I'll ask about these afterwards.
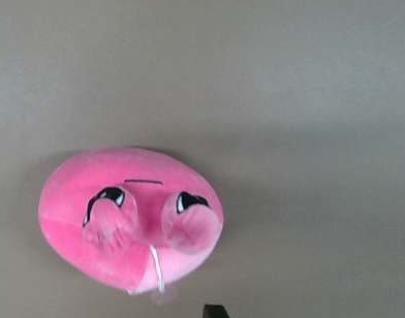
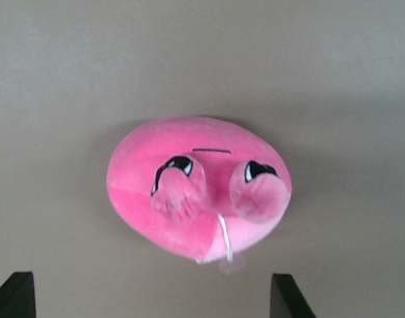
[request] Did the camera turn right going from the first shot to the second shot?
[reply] no
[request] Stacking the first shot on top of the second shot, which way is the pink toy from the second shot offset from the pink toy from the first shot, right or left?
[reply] right
